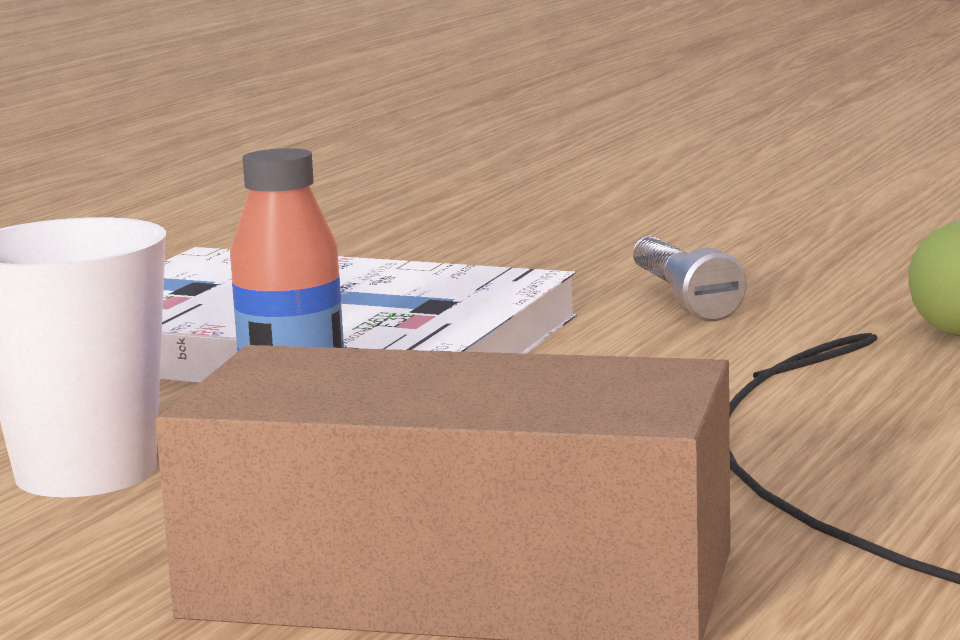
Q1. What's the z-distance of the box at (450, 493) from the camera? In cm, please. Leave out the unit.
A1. 67.5

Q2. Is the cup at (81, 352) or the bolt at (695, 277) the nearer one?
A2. cup

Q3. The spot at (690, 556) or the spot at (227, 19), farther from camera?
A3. spot at (227, 19)

